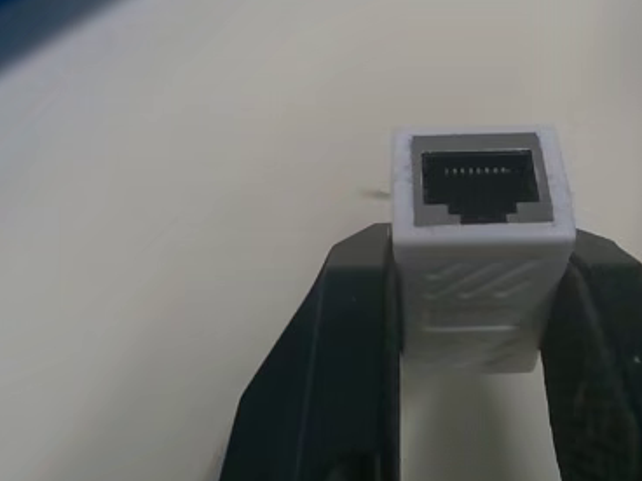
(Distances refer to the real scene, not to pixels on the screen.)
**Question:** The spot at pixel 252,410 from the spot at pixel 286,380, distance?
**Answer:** 0.004 m

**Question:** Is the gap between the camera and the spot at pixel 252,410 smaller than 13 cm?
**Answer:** yes

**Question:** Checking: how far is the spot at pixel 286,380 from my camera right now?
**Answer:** 0.067 m

